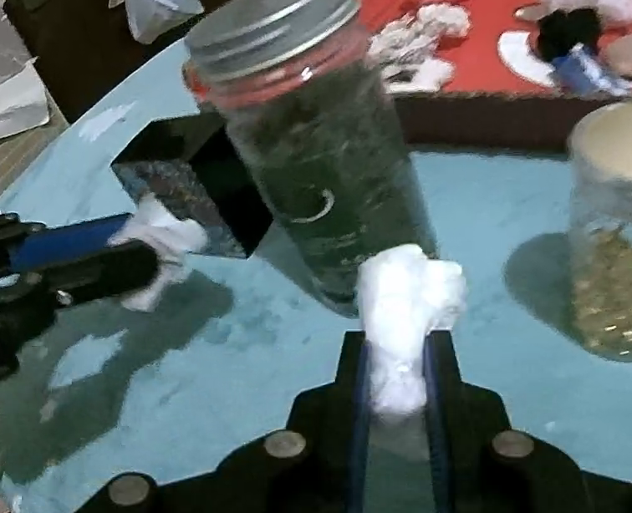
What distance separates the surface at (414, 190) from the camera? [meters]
Somewhere near 0.189 m.
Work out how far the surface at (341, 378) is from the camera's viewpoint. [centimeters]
It's 10.3 cm away.
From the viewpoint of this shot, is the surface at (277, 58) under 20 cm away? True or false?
True
